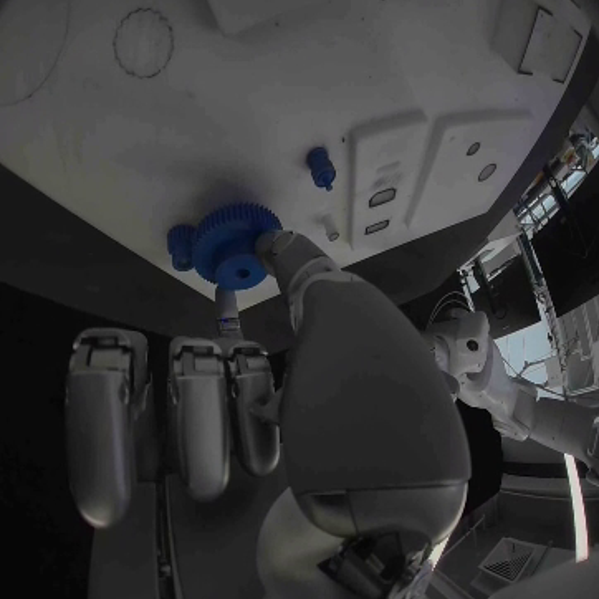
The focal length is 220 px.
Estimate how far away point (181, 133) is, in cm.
8.6
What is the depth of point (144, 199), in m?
0.108
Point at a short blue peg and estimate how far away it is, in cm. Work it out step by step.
Position in the image: (321, 166)
Opposite edges: (312, 148), (330, 189)
Apparent size = sqrt((330 - 312)^2 + (189 - 148)^2) = 45 px
Physical size ≈ 2.3 cm
Depth = focal length * physical size / apparent size = 220 * 2.3 / 45 = 11.2 cm
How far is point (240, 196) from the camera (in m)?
0.133
